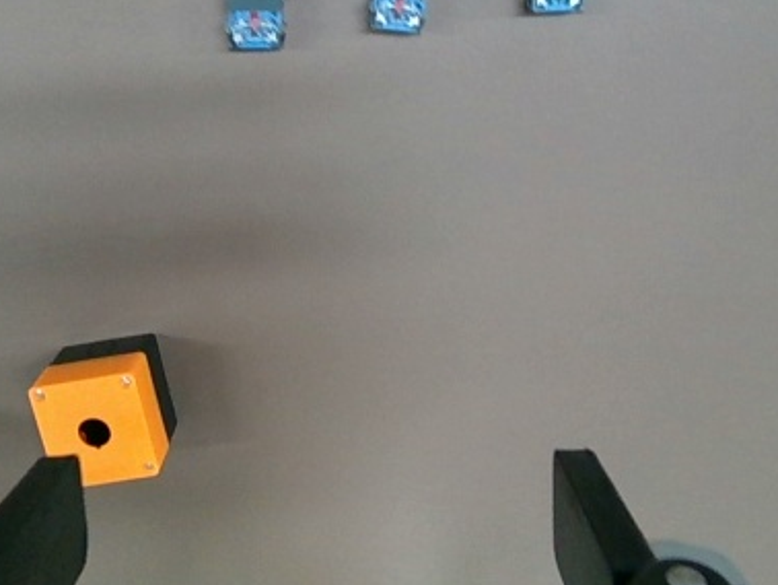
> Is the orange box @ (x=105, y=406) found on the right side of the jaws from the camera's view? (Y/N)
N.
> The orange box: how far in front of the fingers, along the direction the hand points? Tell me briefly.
350 millimetres.
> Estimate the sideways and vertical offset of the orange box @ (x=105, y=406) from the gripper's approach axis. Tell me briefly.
Move the gripper 161 millimetres left and 134 millimetres down.
